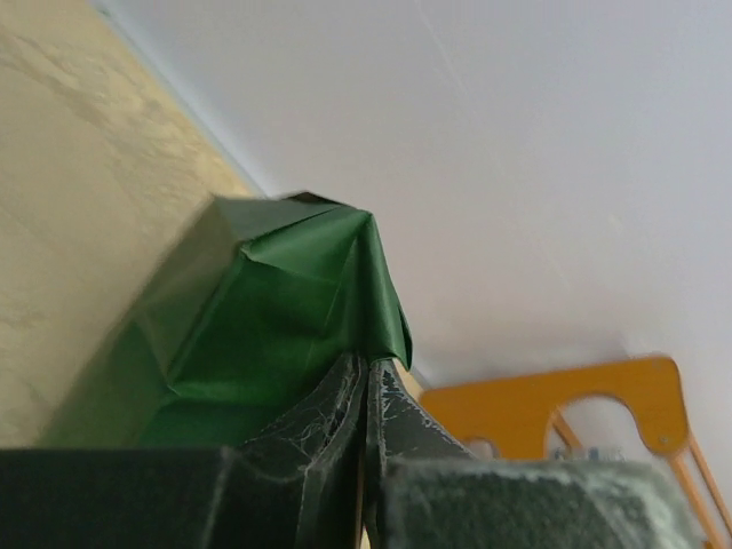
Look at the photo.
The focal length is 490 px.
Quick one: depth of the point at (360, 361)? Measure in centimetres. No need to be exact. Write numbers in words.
Thirteen centimetres.
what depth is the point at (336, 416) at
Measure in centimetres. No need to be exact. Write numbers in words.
Nine centimetres.
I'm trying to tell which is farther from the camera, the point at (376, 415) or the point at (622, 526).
The point at (376, 415).
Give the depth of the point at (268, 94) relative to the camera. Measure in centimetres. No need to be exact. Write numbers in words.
Forty-six centimetres.
